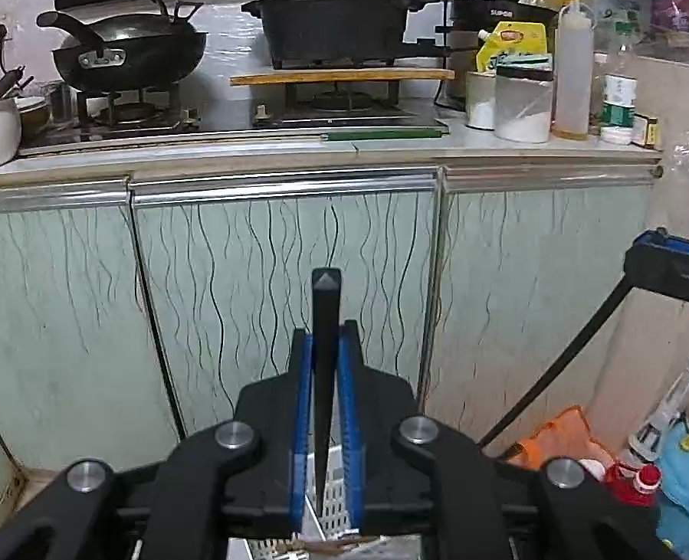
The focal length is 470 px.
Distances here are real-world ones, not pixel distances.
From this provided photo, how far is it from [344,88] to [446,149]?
346 mm

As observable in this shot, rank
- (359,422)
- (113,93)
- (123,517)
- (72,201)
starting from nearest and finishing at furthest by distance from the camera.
(123,517) < (359,422) < (72,201) < (113,93)

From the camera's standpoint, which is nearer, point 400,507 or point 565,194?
point 400,507

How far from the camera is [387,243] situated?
2.277 ft

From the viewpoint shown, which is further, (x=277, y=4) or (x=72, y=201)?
(x=277, y=4)

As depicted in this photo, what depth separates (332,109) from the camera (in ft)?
2.751

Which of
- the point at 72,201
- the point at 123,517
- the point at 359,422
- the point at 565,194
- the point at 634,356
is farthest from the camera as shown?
the point at 634,356

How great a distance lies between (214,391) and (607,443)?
0.837 meters

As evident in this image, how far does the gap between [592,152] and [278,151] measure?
496 millimetres

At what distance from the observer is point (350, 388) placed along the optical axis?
0.098m

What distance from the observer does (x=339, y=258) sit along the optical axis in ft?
2.279

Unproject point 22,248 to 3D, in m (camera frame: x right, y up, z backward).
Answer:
(-0.503, 0.037, -0.612)

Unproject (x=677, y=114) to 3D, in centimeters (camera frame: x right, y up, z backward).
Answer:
(57.4, 26.0, -61.6)

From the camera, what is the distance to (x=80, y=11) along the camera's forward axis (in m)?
0.899

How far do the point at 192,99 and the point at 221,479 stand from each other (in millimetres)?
1161

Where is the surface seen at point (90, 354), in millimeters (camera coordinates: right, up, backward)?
(-432, -137, -717)

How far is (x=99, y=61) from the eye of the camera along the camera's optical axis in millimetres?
651

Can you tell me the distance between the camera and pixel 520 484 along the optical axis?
0.241 feet

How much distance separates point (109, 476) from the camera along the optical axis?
6.5 cm

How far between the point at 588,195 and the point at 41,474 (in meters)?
1.267

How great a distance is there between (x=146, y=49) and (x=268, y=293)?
18.43 inches

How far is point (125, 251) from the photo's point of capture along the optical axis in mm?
642

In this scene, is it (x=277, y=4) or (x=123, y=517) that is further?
(x=277, y=4)
